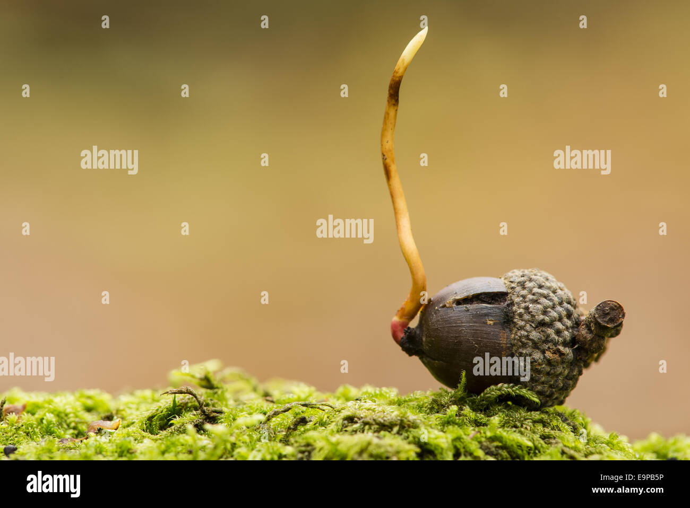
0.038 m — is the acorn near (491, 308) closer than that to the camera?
No
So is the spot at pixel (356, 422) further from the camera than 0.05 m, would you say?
Yes
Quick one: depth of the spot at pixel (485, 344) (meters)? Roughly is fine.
0.08 m
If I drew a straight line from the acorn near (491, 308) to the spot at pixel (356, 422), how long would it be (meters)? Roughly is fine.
0.02 m
